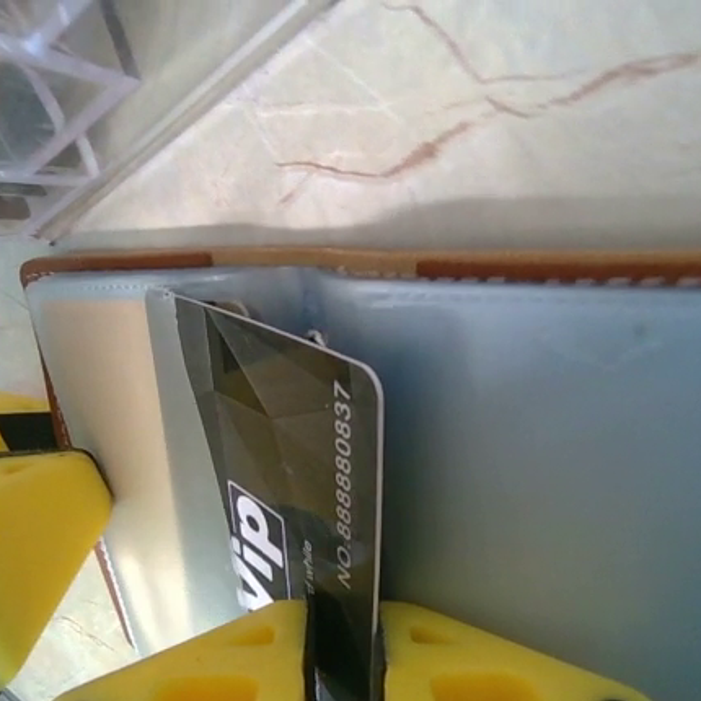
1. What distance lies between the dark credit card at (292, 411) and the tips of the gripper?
3.6 cm
